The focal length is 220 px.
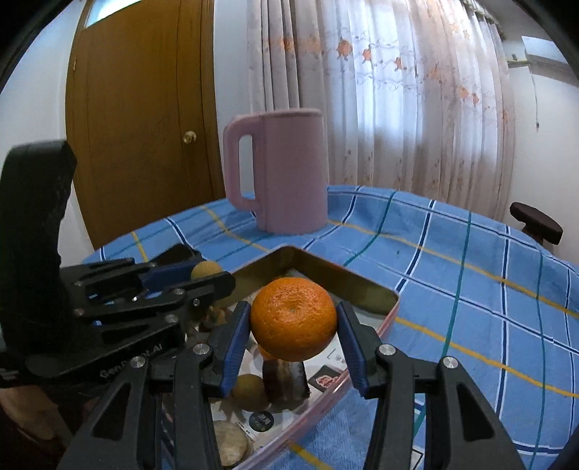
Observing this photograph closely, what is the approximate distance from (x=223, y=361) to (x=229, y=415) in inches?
4.40

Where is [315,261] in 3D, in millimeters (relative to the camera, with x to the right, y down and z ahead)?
(26, 14, 243)

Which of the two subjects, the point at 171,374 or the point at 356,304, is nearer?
the point at 171,374

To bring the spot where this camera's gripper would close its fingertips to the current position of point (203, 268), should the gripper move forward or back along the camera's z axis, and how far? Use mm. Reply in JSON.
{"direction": "forward", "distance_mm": 27}

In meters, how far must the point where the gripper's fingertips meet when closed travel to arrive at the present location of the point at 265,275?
0.14

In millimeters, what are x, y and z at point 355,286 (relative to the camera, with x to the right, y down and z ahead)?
(63, 37, 212)

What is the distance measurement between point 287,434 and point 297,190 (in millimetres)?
330

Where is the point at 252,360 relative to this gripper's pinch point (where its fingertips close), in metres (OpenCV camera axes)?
(-0.036, 0.062, 0.048)

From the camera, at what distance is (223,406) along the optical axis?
0.449ft

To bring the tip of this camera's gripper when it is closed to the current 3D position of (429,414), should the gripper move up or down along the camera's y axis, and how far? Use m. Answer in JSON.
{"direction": "down", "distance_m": 0.023}

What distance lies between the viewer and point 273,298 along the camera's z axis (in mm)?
108

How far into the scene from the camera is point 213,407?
0.14 meters

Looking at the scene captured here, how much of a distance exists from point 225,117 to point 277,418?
3.425ft

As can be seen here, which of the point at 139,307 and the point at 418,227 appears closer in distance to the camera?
the point at 139,307

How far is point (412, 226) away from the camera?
335 millimetres

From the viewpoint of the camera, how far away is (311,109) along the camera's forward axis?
0.995ft

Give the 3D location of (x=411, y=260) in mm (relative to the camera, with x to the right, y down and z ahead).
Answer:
(176, 16, 294)

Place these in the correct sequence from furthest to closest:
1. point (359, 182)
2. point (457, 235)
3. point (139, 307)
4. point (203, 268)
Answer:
point (359, 182), point (457, 235), point (203, 268), point (139, 307)

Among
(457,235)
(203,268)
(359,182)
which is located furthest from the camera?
(359,182)

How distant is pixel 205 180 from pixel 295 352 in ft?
3.39

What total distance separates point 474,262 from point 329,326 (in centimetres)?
30.4

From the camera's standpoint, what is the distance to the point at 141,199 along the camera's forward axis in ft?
2.75

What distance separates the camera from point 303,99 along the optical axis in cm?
81.5

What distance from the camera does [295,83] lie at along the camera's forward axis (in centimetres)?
75.4

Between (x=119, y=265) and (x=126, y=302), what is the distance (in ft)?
0.22

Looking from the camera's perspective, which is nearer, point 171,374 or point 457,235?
point 171,374

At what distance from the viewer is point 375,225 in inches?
14.82
